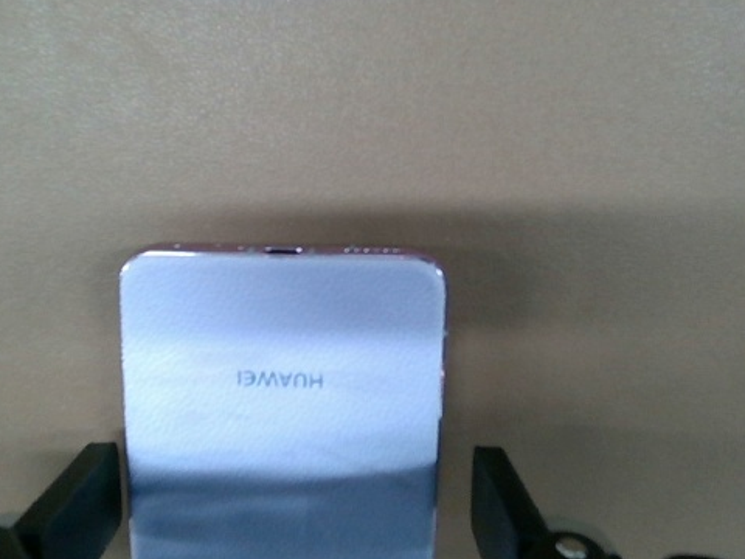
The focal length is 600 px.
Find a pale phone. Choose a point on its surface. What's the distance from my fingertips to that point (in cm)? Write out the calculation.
Where the fingertips would meet: at (301, 461), depth: about 16.4 cm
Pale phone: at (284, 413), depth: about 12.9 cm
Ahead = object depth - fingertip depth = 12.9 - 16.4 = -3.5 cm
Right of the fingertips: about -0.1 cm
Down from the fingertips: about -2.3 cm
Straight-line distance = sqrt(ahead^2 + right^2 + down^2) = sqrt((-3.5)^2 + (-0.1)^2 + (-2.3)^2) = 4.2 cm
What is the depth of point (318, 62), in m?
0.143
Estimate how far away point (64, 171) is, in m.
0.144
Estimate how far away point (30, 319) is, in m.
0.149
